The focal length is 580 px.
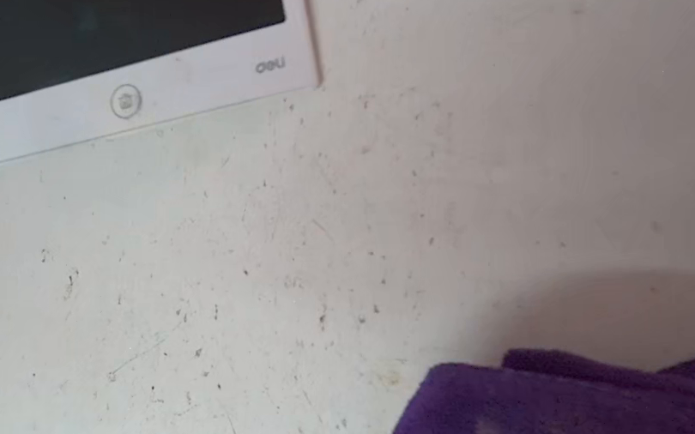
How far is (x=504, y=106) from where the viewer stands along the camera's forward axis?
0.219 metres

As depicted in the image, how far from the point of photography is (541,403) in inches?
6.00

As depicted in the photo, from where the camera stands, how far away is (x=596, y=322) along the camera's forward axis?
19.9cm

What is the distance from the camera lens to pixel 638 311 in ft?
0.641

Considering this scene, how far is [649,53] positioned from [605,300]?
69mm

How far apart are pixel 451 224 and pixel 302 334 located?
67 mm

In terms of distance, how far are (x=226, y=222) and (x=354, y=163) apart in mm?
61

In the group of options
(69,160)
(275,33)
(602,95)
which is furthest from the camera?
(69,160)

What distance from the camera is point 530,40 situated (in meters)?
0.220

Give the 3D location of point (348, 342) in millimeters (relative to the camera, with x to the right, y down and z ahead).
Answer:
(-1, 45, 224)

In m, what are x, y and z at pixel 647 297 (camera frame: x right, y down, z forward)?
(0.082, 0.023, 0.195)

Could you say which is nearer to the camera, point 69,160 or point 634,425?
point 634,425

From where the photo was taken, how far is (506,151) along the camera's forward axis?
21.6 cm

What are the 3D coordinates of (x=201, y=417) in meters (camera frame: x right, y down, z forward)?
(-0.064, 0.083, 0.241)

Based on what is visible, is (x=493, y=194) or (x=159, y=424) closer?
(x=493, y=194)

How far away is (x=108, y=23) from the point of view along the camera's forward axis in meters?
0.237

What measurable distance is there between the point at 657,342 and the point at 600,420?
0.181 ft

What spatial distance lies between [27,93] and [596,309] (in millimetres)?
224

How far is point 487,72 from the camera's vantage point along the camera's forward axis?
0.223m

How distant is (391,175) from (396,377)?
6.9 cm

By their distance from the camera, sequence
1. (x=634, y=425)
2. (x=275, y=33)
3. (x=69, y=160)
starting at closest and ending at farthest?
1. (x=634, y=425)
2. (x=275, y=33)
3. (x=69, y=160)

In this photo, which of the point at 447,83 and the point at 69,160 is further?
the point at 69,160

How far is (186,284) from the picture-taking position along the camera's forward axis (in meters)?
0.255
